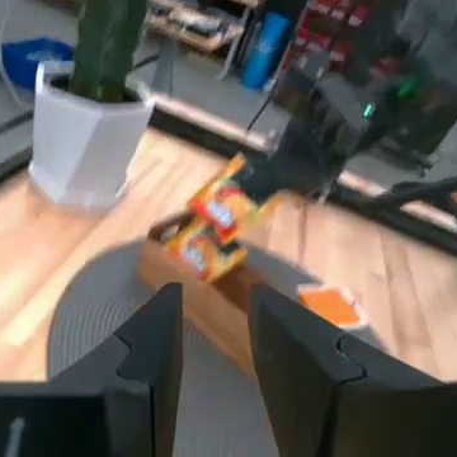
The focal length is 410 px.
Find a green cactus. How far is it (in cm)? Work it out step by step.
Pixel: (109, 26)
Edge pixels: (78, 41), (132, 53)
Span in pixels = √((132 − 78)² + (53 − 41)²) = 55 px
True span ≈ 5.6 cm
Depth = focal length × true span / span in pixels = 410 × 5.6 / 55 = 41.7 cm
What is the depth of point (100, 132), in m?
0.45
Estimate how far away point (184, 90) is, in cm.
364.7
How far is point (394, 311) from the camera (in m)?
0.54
